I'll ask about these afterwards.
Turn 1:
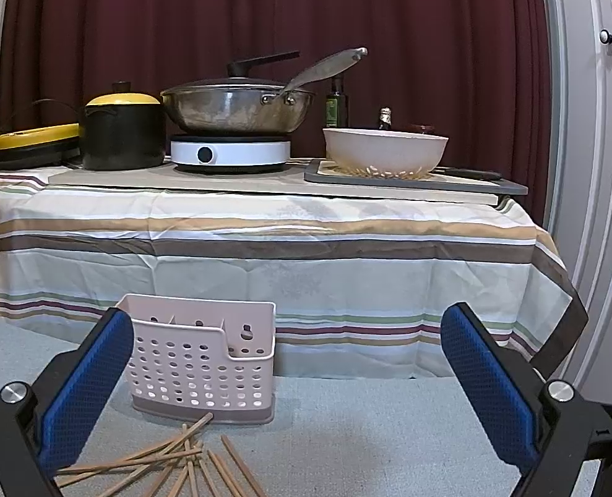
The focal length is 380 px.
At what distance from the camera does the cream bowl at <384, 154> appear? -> It's 23.5 inches away.
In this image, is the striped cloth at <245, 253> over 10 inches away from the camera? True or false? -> true
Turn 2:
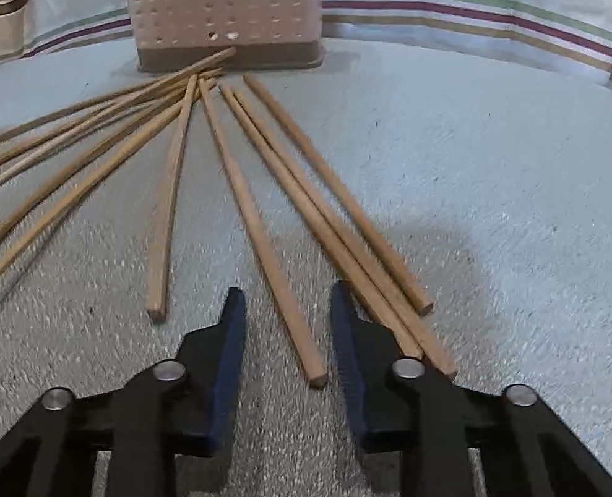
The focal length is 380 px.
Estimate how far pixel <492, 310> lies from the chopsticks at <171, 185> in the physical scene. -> About 6.2 inches apart.
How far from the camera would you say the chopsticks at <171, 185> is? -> I'd estimate 7.2 inches.
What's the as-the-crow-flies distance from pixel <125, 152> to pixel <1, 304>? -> approx 4.6 inches
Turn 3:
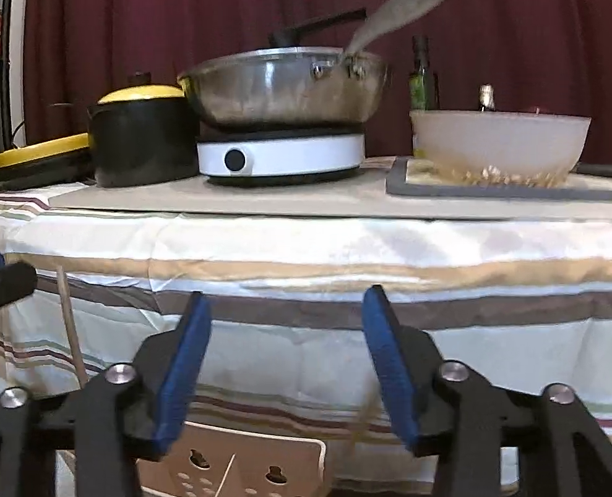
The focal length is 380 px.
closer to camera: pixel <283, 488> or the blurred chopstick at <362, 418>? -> Pixel <283, 488>.
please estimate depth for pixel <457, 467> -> 2.4 inches or so.
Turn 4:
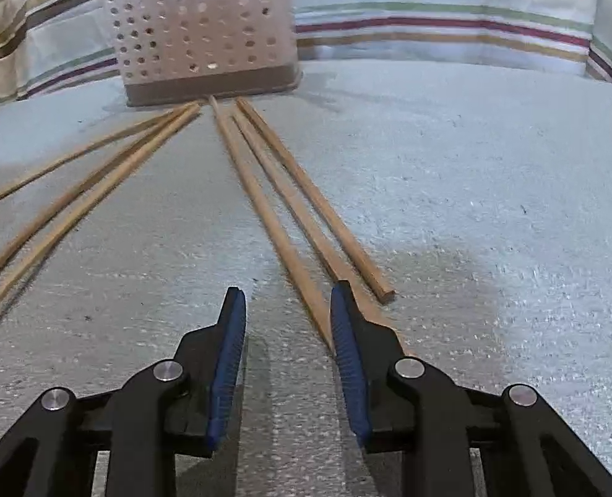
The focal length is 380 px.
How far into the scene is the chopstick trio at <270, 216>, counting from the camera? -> Its depth is about 7.2 inches.
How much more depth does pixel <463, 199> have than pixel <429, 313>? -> Just about 1.8 inches.
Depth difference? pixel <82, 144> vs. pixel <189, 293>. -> Approximately 5.1 inches.
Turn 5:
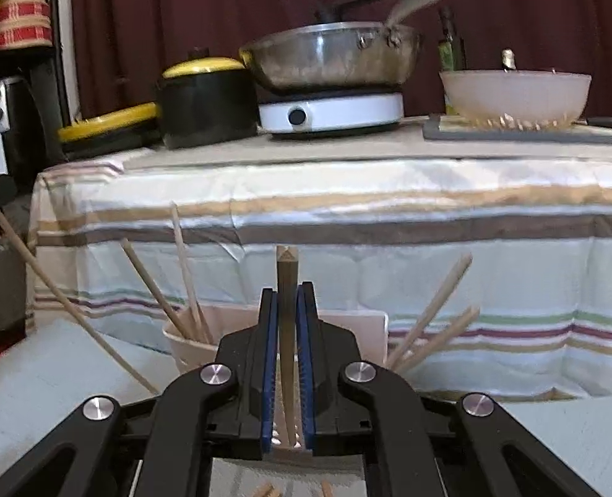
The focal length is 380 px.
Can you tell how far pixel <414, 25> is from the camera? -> Approximately 29.6 inches.
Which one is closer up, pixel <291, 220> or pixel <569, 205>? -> pixel <569, 205>
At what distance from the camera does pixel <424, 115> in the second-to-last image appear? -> I'd estimate 10.1 inches.
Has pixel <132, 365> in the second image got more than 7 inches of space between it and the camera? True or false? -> false
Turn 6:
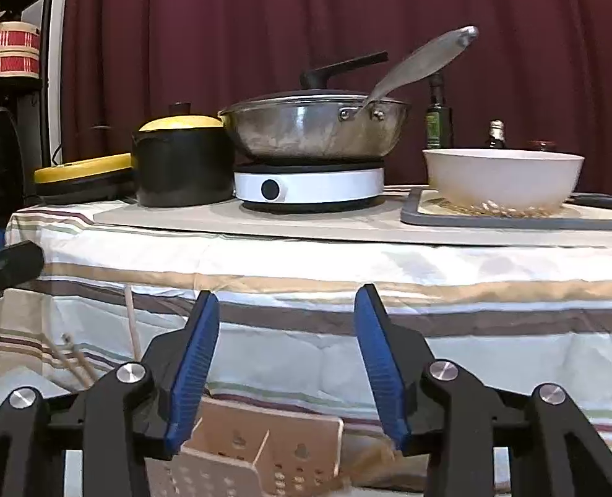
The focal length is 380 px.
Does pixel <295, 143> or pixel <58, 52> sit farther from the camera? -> Pixel <58, 52>, I'd say.
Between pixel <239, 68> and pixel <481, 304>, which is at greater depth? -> My answer is pixel <239, 68>.
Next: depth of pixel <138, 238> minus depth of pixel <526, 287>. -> Pixel <138, 238> is farther by 8.2 inches.
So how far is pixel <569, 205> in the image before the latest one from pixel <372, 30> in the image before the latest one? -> Somewhere around 13.3 inches.
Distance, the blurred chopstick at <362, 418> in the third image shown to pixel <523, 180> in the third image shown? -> It comes to 11.8 inches.
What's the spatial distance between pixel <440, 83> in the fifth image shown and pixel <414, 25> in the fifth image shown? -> I'd say 6.0 inches.
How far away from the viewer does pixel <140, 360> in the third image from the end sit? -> It's about 5.1 inches away.
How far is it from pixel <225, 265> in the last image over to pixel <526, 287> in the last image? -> Around 13.9 inches, point to point.
